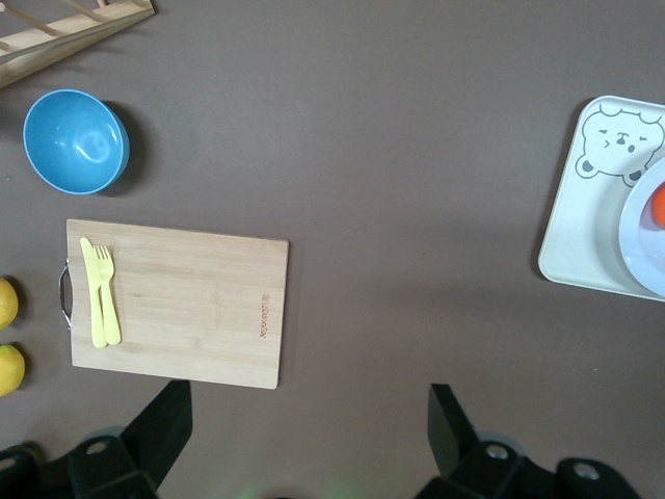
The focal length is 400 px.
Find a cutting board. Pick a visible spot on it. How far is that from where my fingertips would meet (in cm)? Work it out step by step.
Where the fingertips would meet: pixel (310, 406), depth ≈ 16.4 cm
Cutting board: pixel (200, 295), depth ≈ 60.7 cm
Ahead = object depth − fingertip depth = 60.7 − 16.4 = 44.3 cm
Right of the fingertips ≈ -19.4 cm
Down from the fingertips ≈ 0.1 cm
Straight-line distance = √(ahead² + right² + down²) = √(44.3² + (-19.4)² + 0.1²) = 48.4 cm
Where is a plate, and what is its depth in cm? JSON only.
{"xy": [640, 236], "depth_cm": 58.3}
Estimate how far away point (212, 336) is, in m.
0.620
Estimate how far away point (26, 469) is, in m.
0.097
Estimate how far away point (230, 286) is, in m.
0.602
